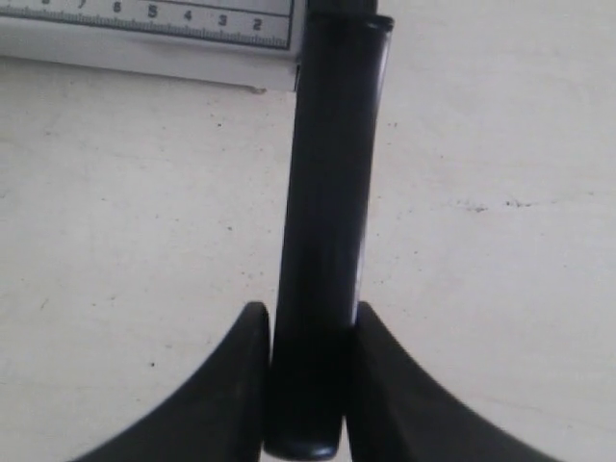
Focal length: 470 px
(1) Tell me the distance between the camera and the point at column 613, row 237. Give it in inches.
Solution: ~7.0 inches
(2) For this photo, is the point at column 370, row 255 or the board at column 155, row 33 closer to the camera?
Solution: the board at column 155, row 33
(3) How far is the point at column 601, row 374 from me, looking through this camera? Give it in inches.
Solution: ~6.9 inches
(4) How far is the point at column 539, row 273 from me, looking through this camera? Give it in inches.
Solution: ~6.9 inches
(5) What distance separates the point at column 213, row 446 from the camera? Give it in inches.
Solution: ~2.5 inches
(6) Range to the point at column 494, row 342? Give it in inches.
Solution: ~6.9 inches
